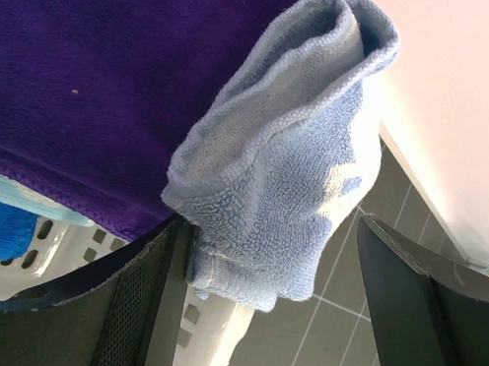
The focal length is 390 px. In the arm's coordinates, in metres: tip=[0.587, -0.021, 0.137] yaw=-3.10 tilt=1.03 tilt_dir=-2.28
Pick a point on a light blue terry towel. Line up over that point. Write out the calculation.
Light blue terry towel: pixel (275, 166)
Going straight down, the gripper lands at: (275, 221)
Gap right in the image ≈ -0.007 m
Gap up in the image ≈ 0.023 m
Image right, in the arm's axes = (cos(yaw), sin(yaw)) = (cos(-3.10), sin(-3.10)) = (-0.999, -0.042)
Image up, in the arm's axes = (-sin(yaw), cos(yaw)) = (0.042, -0.999)
Move = gap right * image right + gap up * image up = -0.007 * (-0.999, -0.042) + 0.023 * (0.042, -0.999) = (0.008, -0.023) m
Target = tip + move = (0.587, -0.021) + (0.008, -0.023) = (0.595, -0.044) m
Length of the move = sqrt(0.008^2 + (-0.023)^2) = 0.024 m
Lined up to begin with (within 0.02 m)? 0.024 >= 0.02, so no
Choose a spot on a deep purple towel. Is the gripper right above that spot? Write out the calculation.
Deep purple towel: pixel (106, 41)
Going straight down, the gripper lands at: (275, 221)
Gap right in the image ≈ -0.038 m
Gap up in the image ≈ 0.067 m
Image right, in the arm's axes = (cos(yaw), sin(yaw)) = (cos(-3.10), sin(-3.10)) = (-0.999, -0.042)
Image up, in the arm's axes = (-sin(yaw), cos(yaw)) = (0.042, -0.999)
Move = gap right * image right + gap up * image up = -0.038 * (-0.999, -0.042) + 0.067 * (0.042, -0.999) = (0.041, -0.065) m
Target = tip + move = (0.587, -0.021) + (0.041, -0.065) = (0.628, -0.086) m
Length of the move = sqrt(0.041^2 + (-0.065)^2) = 0.077 m
Lined up (within 0.02 m)? 0.077 >= 0.02, so no
